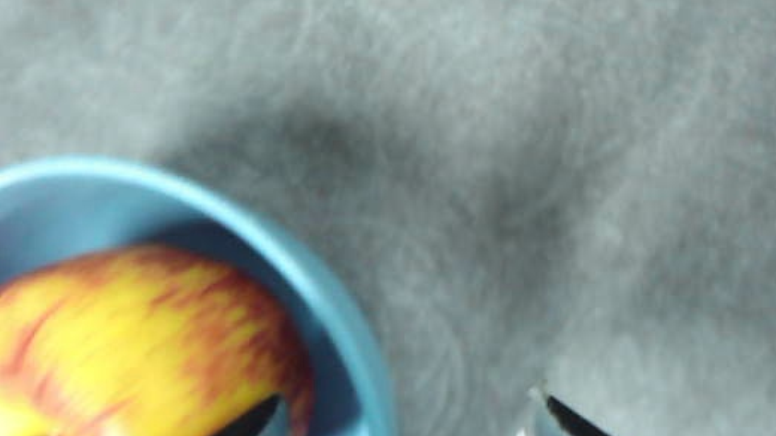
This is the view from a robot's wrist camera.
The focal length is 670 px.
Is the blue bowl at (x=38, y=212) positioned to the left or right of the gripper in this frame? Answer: Left
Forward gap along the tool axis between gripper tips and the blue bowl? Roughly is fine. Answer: 20 mm
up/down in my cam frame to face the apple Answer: Up
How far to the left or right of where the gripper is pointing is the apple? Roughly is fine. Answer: 53 mm to the left
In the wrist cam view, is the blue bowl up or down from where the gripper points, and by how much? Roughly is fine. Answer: 35 mm up
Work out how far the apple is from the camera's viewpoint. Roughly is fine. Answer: 115 mm
